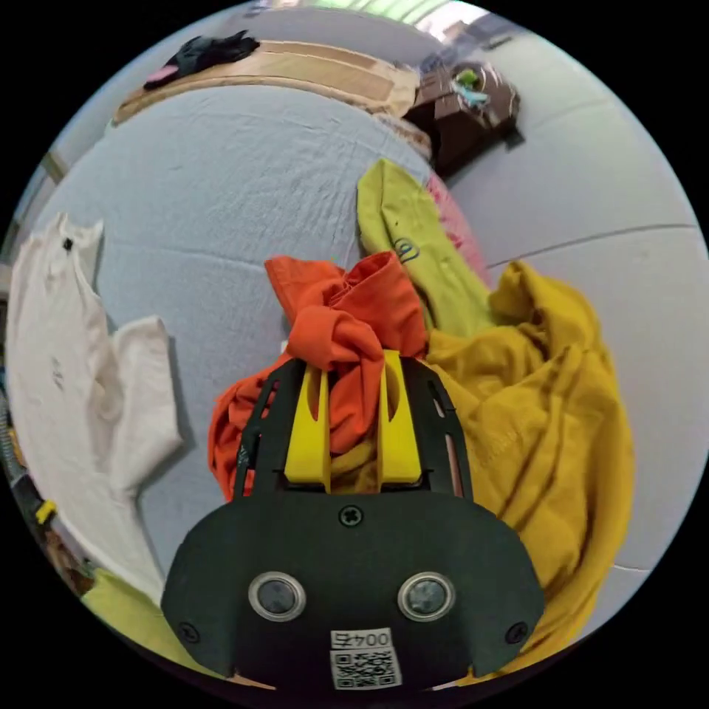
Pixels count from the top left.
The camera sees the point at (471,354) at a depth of 5 inches.
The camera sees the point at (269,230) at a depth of 8 inches.
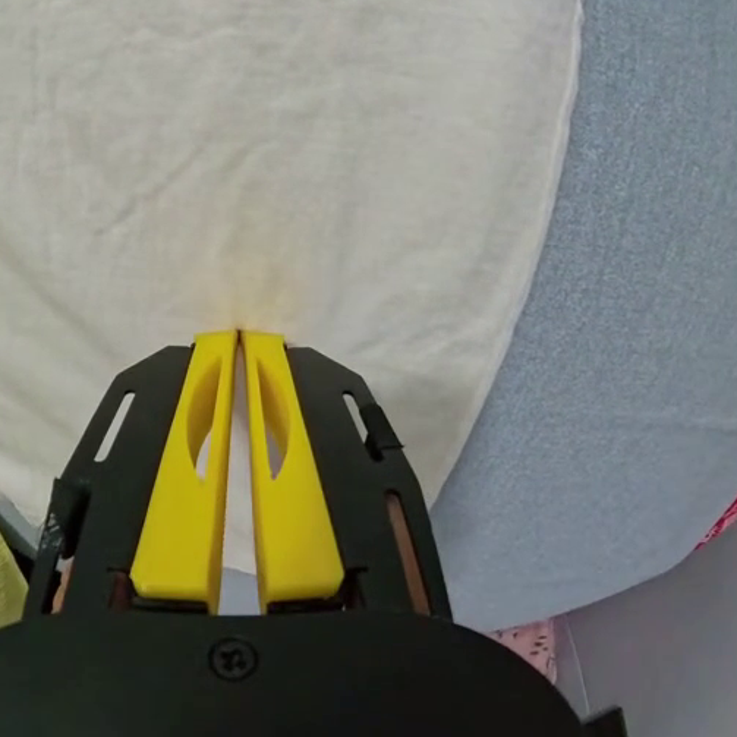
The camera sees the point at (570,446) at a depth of 10 inches.
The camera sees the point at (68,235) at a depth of 6 inches.
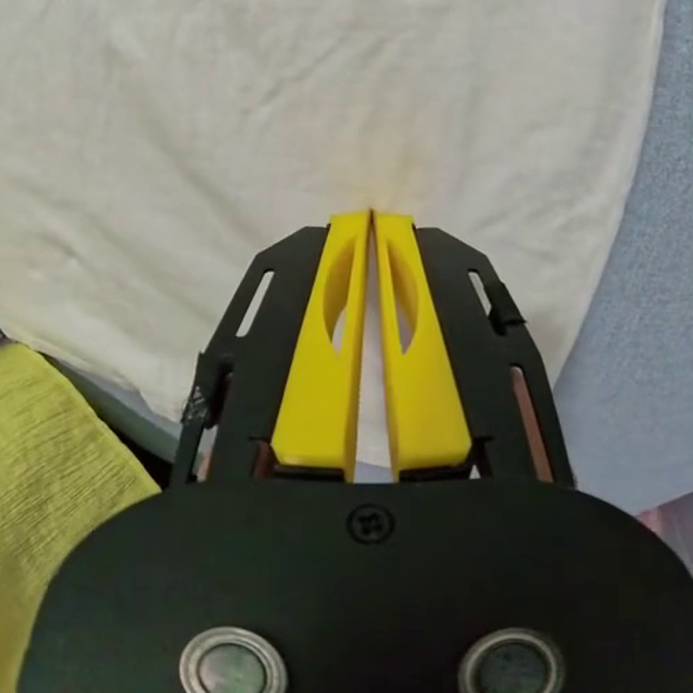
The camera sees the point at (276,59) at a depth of 5 inches.
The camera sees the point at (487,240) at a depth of 7 inches.
